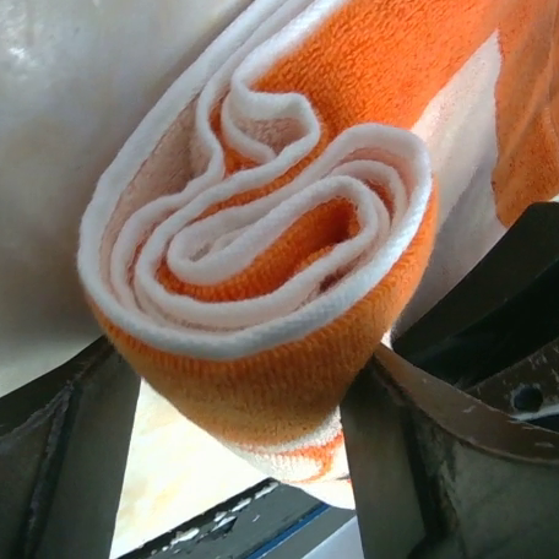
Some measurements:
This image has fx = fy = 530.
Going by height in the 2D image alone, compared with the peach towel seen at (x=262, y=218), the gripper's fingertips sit lower.
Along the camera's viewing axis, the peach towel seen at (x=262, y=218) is 10.8 centimetres out.
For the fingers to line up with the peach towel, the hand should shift 0.6 centimetres right.
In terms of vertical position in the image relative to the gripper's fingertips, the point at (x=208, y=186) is further up.
